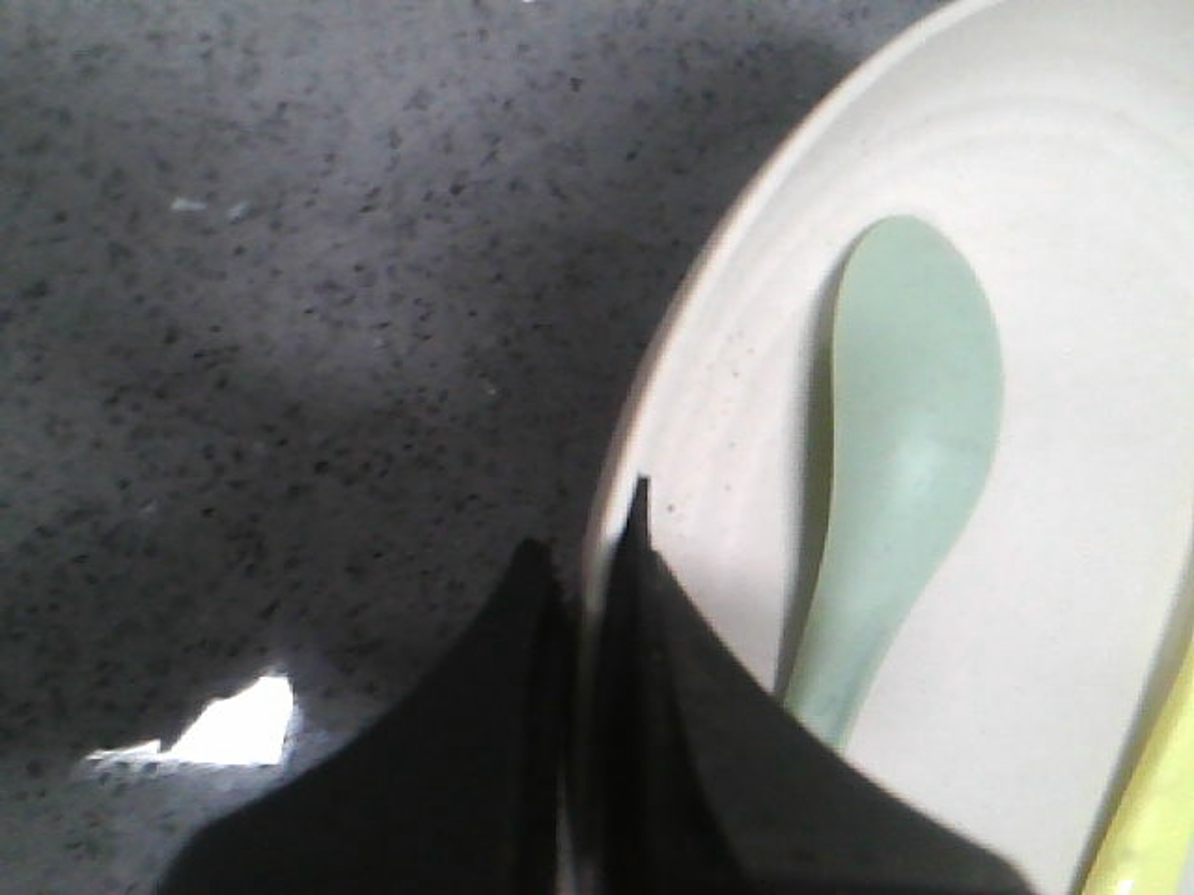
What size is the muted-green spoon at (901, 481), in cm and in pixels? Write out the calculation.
Real size ≈ 8.7 cm
Opposite edges: (879, 662), (933, 229)
Size in pixels = √((933 − 879)² + (662 − 229)²) = 436 px
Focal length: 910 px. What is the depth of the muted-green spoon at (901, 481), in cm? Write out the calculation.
Depth = focal length × real size ÷ size in pixels = 910 × 8.7 ÷ 436 = 18.2 cm
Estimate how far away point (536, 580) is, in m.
0.110
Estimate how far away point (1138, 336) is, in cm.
20.4
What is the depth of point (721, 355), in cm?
15.6
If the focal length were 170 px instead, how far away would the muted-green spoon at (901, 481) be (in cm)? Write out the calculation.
Depth = focal length × real size ÷ size in pixels = 170 × 8.7 ÷ 436 = 3.4 cm
